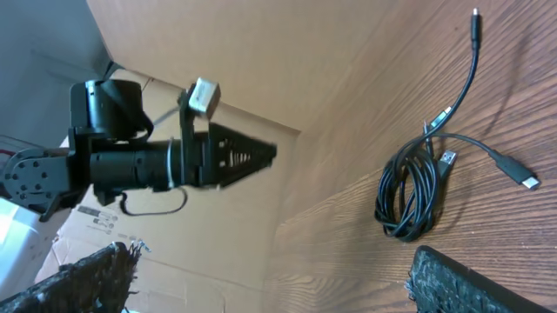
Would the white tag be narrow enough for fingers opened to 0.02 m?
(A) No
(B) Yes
A
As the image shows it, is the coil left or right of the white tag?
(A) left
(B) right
B
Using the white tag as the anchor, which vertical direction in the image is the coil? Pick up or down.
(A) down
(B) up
A
